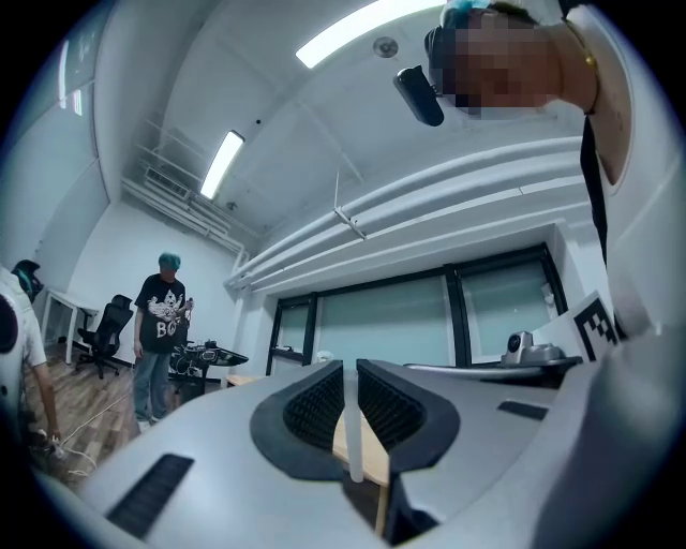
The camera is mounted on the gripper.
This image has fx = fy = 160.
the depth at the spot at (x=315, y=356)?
Approx. 1.85m.
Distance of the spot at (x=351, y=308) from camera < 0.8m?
No.
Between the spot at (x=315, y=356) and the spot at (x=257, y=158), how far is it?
Approx. 2.79m.
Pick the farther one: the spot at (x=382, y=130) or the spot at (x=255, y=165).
The spot at (x=255, y=165).
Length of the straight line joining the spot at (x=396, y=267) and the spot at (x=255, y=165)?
Approx. 2.39m.
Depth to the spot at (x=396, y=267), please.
Approx. 1.41m.
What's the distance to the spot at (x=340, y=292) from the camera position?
Approx. 1.97m.
